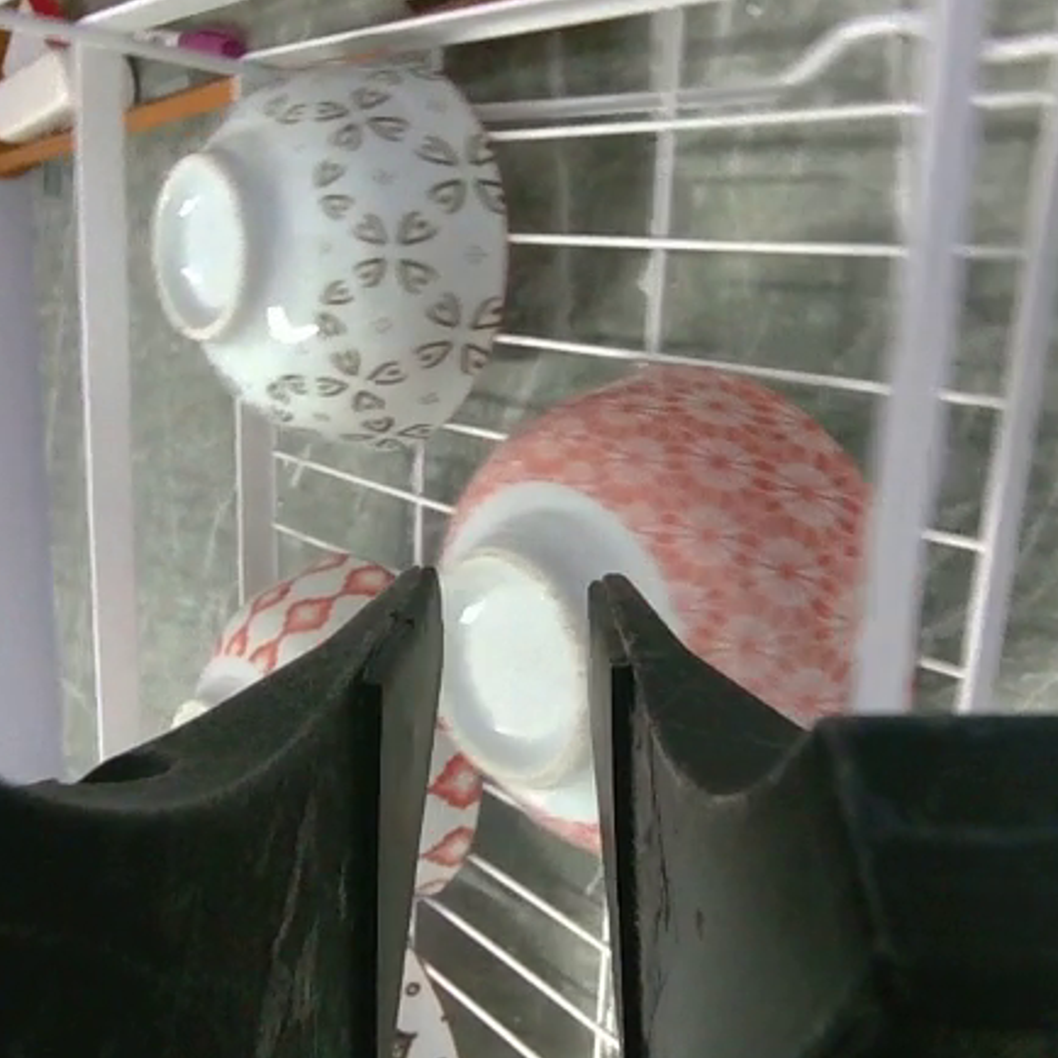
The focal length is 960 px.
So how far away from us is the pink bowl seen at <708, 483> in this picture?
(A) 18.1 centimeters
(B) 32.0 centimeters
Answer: A
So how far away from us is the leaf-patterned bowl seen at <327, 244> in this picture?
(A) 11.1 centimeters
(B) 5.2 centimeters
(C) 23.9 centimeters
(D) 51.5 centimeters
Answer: C
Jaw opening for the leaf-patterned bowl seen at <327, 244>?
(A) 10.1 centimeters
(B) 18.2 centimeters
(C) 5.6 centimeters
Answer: A
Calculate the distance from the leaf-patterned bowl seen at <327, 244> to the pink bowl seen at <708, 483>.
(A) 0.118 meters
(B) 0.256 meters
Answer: A
